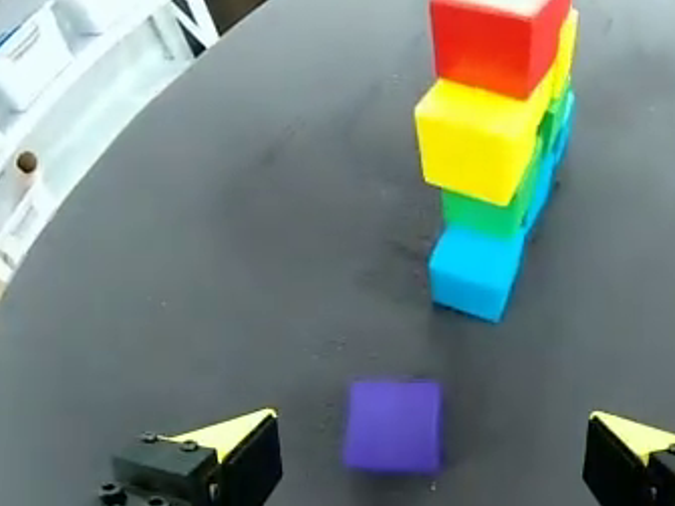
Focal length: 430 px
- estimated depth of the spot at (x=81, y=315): 23.6 cm.
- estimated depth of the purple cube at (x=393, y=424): 12.9 cm.
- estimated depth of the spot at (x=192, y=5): 132.9 cm.
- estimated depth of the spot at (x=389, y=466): 12.2 cm.
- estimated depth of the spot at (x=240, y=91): 31.2 cm.
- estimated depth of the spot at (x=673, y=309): 14.3 cm.
